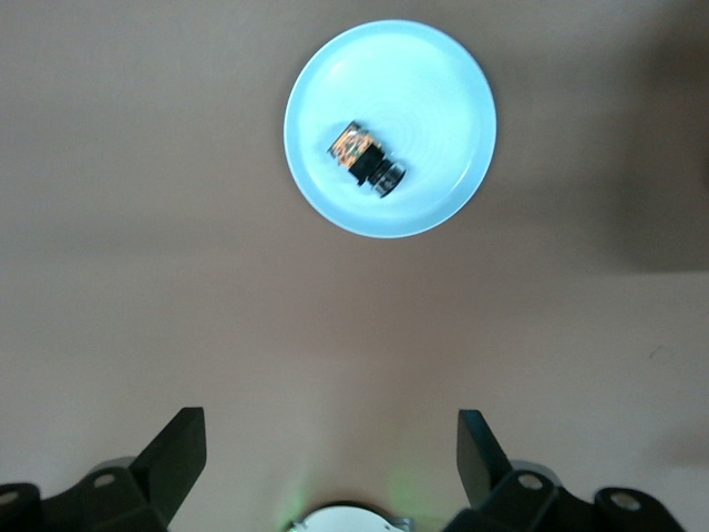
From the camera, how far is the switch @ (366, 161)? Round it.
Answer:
About 37cm.
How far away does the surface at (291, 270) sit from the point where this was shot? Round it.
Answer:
Somewhere near 46cm.
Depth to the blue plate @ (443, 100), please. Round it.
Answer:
That's 37cm.
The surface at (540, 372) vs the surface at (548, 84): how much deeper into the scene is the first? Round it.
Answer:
Something like 14cm.
